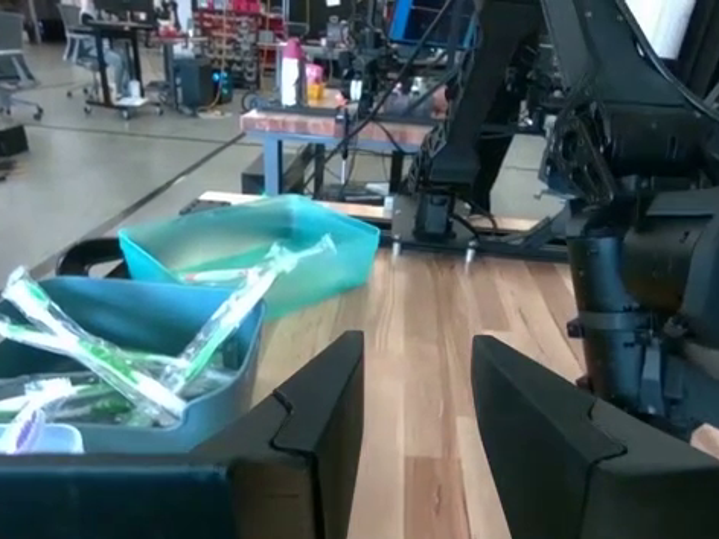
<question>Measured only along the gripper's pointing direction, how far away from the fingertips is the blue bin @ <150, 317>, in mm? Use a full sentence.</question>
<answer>The along-axis distance from the fingertips to the blue bin @ <150, 317> works out to 296 millimeters.</answer>
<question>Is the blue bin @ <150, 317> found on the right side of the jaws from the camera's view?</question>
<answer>No</answer>
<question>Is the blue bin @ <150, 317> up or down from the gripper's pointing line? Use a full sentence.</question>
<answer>In the gripper frame, the vertical direction toward the blue bin @ <150, 317> is down.</answer>
